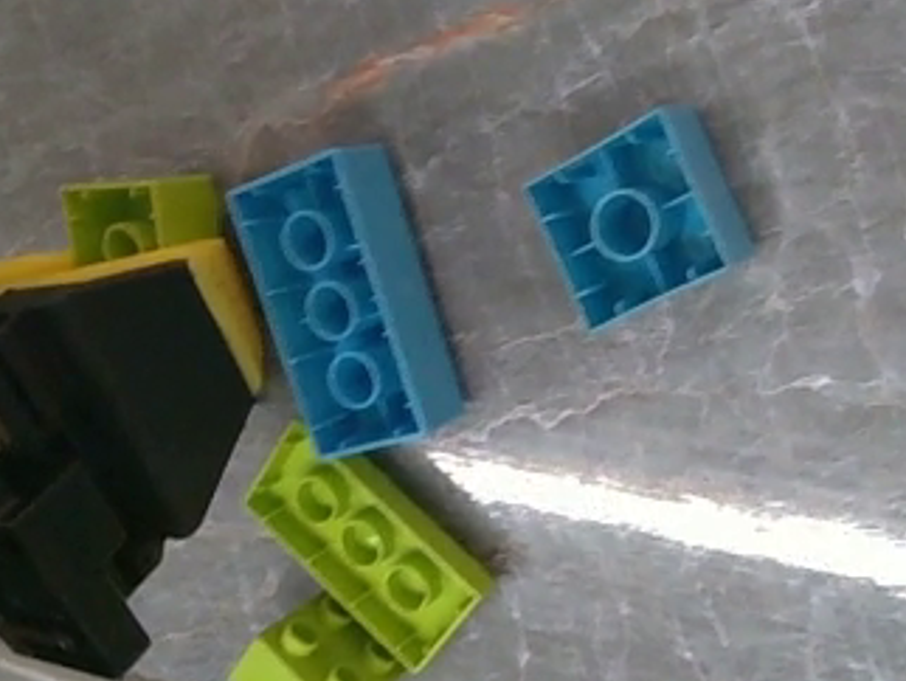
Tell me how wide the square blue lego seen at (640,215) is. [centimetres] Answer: 3.4
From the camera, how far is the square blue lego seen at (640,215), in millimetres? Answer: 214
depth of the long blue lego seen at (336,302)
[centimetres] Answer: 24.8
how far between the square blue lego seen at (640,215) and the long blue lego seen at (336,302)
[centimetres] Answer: 7.4
